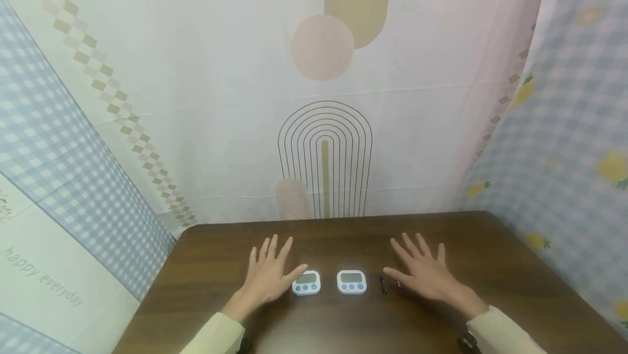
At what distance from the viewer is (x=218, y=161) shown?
62.1 centimetres

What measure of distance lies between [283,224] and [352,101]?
0.46 meters

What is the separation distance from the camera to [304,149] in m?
0.61

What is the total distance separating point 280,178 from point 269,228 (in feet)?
0.68

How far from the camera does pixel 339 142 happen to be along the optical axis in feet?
1.99

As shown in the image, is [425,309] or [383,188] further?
[383,188]

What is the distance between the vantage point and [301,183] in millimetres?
675

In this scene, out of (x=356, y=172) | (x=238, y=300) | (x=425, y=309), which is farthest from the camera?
(x=356, y=172)

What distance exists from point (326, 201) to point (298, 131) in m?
0.27

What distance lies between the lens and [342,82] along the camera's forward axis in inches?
19.96

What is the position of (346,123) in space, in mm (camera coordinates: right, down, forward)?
(84, -146, 573)

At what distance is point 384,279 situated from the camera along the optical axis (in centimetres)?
56.9

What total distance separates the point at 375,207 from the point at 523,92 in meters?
0.48

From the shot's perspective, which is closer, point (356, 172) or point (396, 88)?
point (396, 88)

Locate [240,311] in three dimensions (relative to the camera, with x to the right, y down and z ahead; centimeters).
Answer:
(-12.9, 26.8, 42.2)

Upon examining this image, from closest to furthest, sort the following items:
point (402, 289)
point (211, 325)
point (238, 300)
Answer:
point (211, 325), point (238, 300), point (402, 289)

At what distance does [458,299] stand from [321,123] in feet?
1.58

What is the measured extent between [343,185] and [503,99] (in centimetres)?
44.8

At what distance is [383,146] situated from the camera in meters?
0.61

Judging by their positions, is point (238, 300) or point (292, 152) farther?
point (292, 152)

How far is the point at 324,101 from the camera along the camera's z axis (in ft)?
1.75

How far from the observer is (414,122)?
1.882ft

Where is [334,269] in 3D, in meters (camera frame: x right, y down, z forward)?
(0.055, 0.256, 0.586)
